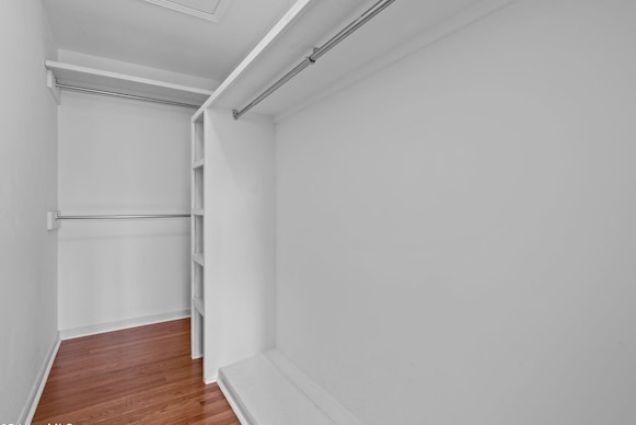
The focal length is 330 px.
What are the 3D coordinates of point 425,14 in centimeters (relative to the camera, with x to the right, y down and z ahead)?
(40, -72, 120)

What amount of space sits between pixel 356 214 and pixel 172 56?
2434mm

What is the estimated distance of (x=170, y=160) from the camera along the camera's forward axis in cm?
350

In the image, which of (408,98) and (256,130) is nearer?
(408,98)

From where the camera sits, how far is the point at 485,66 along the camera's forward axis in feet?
3.75

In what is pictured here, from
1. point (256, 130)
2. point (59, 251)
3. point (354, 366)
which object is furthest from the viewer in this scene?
point (59, 251)

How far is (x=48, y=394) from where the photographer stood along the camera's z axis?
2.14 metres

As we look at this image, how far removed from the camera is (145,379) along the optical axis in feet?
7.62

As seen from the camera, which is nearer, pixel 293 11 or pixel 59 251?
pixel 293 11

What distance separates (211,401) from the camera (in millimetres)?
2085

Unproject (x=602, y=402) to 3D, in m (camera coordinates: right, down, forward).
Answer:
(0.75, 0.50, 0.84)

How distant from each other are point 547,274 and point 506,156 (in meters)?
0.39

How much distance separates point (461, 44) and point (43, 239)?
9.05 ft

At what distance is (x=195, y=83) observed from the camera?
352 cm

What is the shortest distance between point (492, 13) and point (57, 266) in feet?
12.0

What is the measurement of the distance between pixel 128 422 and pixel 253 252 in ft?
4.06

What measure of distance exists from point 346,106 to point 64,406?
8.09 ft

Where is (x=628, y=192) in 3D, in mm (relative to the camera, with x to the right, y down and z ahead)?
(784, -51, 811)

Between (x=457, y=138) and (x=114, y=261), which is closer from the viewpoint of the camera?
(x=457, y=138)

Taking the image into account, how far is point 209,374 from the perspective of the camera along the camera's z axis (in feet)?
7.60

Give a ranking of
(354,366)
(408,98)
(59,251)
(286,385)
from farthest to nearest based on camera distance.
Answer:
(59,251)
(286,385)
(354,366)
(408,98)

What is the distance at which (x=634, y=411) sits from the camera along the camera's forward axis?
789 millimetres

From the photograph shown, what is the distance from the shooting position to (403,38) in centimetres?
138
